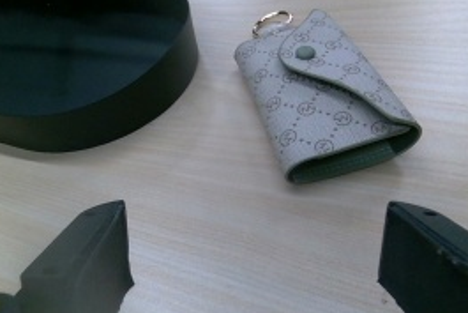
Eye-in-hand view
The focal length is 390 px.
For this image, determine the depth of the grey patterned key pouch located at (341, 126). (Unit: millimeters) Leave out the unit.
178
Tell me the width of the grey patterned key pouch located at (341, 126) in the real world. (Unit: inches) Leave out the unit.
2.3
